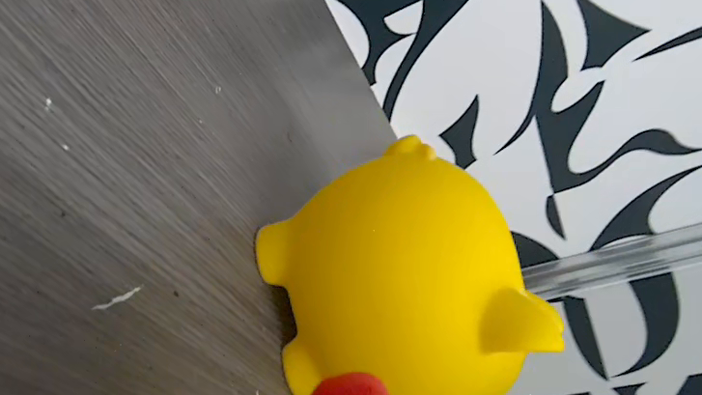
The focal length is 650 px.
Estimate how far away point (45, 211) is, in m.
0.171
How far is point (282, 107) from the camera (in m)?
0.367
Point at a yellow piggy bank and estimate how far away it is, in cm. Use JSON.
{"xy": [390, 259], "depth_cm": 25.2}
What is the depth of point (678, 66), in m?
0.625
